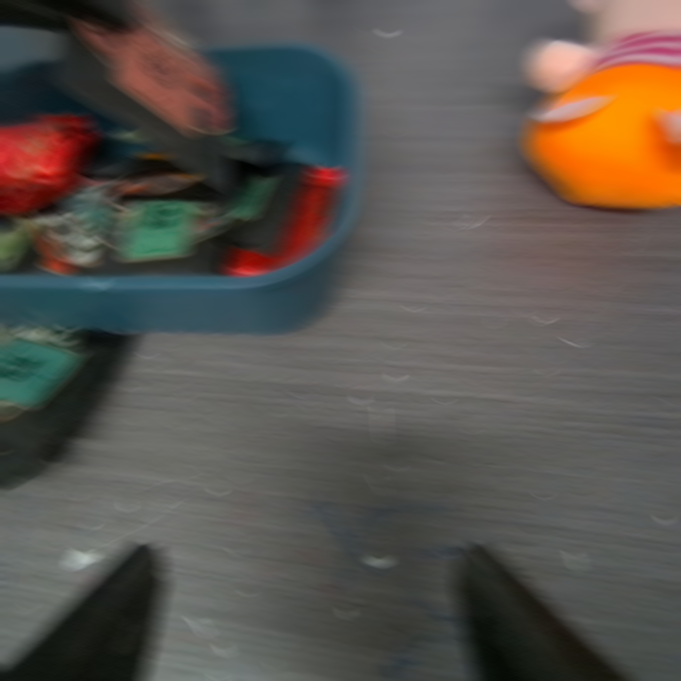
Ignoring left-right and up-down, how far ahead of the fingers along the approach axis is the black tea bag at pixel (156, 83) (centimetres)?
14.7
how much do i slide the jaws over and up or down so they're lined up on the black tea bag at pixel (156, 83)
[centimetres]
left by 7.8, up by 10.9
